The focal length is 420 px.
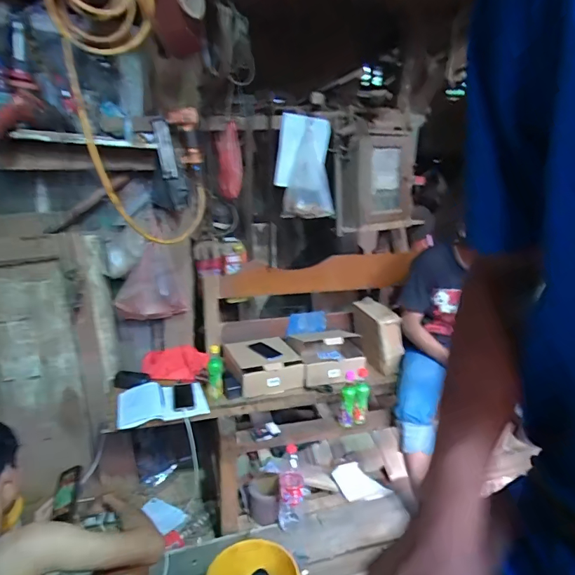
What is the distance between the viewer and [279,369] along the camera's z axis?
156.9 centimetres

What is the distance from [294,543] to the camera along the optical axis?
1380 millimetres

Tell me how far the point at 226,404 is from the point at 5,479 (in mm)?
687

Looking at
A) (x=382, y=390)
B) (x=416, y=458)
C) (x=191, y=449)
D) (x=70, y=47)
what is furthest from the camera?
(x=191, y=449)

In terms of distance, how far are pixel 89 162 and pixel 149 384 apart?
846 mm

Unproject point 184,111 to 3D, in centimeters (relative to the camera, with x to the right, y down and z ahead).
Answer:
(-36.7, -62.8, 148.3)

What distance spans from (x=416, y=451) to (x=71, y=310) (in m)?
1.311

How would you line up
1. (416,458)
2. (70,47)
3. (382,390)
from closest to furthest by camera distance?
(70,47) → (416,458) → (382,390)

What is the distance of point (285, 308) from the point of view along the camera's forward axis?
258.1 centimetres

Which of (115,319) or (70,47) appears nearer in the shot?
(70,47)

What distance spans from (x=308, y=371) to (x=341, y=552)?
61.9 centimetres

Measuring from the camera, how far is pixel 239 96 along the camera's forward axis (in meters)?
1.484

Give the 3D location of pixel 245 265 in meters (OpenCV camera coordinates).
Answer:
(-0.182, -0.097, 1.815)

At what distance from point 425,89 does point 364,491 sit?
1720 millimetres

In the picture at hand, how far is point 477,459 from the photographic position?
324 mm

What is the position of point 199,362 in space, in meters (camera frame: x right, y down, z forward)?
(-0.357, 0.306, 1.683)

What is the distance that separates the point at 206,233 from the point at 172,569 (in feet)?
3.997

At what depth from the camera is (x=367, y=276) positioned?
1.975 m

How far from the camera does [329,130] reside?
1716mm

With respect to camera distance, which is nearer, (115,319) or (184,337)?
(115,319)

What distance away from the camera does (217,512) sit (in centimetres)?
153.1

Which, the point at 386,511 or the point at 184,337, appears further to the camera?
the point at 184,337

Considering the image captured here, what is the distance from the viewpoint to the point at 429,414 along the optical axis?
139.9 centimetres
